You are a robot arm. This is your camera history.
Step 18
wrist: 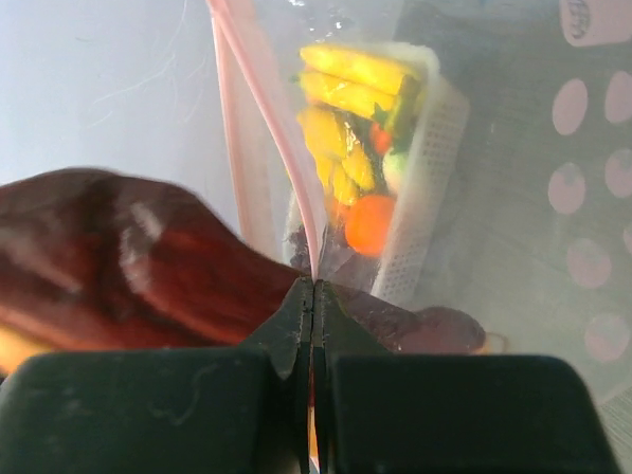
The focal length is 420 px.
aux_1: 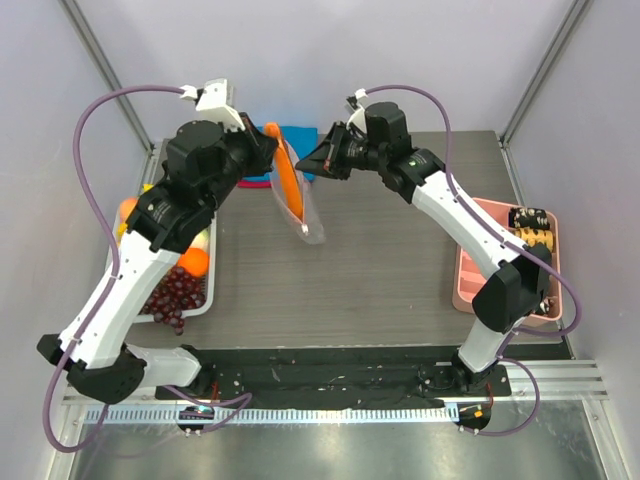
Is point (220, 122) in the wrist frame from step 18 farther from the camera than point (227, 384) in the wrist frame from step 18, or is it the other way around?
point (220, 122) in the wrist frame from step 18

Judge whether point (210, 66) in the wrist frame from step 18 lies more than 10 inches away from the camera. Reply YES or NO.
YES

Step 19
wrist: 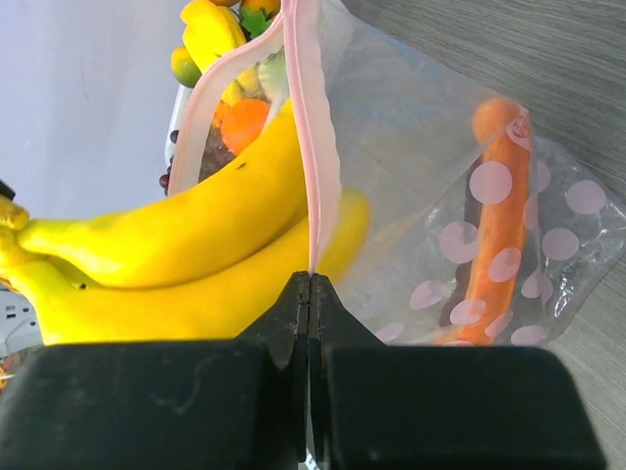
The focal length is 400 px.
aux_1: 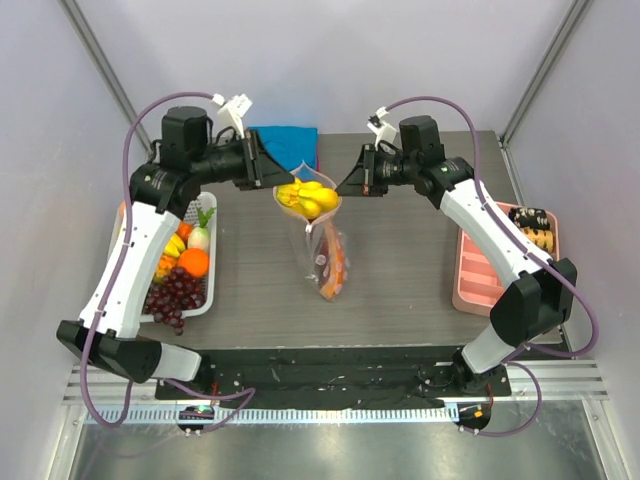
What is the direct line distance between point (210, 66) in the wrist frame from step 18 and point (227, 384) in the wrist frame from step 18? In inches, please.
about 25.6 inches

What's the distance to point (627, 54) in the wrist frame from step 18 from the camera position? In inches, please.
about 13.9 inches

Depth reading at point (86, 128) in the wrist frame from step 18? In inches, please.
about 22.8 inches

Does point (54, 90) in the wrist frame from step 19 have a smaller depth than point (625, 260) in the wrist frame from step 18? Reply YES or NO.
NO

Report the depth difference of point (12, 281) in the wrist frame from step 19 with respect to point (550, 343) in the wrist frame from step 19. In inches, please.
about -7.0 inches

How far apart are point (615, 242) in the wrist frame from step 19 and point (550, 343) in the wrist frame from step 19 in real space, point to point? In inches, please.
about 3.8 inches

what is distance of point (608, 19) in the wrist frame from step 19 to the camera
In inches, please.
about 12.1 inches

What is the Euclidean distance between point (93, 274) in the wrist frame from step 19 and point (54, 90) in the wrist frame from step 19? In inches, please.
about 23.9 inches

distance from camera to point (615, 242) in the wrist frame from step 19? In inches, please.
about 11.8 inches

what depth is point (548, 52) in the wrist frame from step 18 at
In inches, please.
about 16.3 inches

